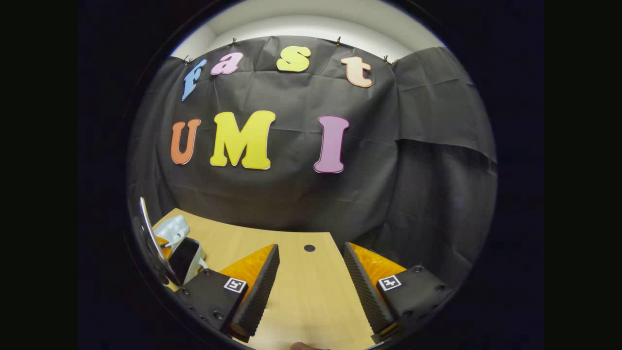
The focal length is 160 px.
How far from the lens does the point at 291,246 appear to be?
723 millimetres

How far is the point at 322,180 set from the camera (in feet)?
2.546

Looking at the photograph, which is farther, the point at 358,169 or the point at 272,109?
the point at 358,169

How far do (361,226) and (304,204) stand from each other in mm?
391

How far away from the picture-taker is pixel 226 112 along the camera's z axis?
0.652 meters

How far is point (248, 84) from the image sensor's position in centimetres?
62.7

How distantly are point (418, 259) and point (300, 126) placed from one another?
1065mm

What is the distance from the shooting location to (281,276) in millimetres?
508

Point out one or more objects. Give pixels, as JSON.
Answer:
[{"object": "suitcase", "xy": [177, 243]}]

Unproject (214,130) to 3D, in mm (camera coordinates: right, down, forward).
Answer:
(-501, -362, 699)

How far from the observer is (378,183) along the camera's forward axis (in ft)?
2.813

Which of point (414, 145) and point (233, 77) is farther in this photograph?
point (414, 145)

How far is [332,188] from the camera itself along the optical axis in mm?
806

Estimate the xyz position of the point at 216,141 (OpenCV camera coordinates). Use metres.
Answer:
(-0.460, -0.277, 0.682)

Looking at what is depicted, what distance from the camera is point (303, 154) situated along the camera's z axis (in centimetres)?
71.3

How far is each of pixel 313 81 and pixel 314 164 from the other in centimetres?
51.5

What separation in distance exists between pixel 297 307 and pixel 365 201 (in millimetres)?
711

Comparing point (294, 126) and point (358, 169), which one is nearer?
point (294, 126)
